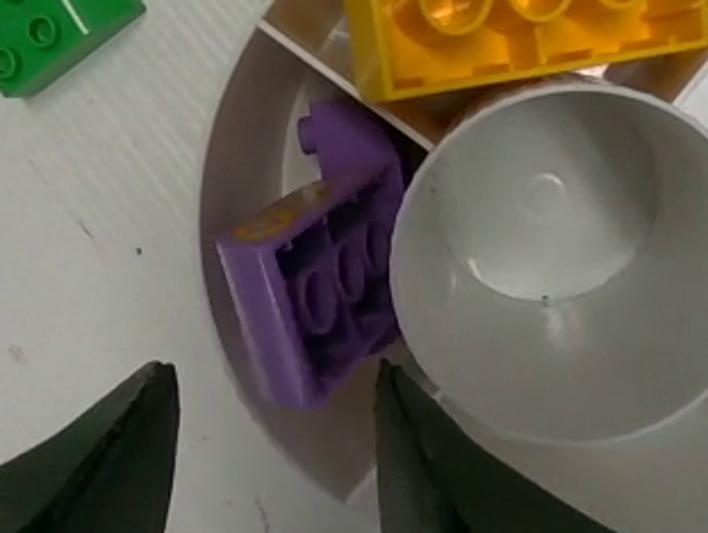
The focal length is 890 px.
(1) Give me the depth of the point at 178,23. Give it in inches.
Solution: 10.7
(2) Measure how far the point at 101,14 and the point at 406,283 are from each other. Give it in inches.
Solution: 5.9
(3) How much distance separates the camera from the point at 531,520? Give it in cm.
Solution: 8.5
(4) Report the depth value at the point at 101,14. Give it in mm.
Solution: 258
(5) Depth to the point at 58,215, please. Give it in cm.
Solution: 29.0
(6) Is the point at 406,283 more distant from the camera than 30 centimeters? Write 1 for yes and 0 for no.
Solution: 0
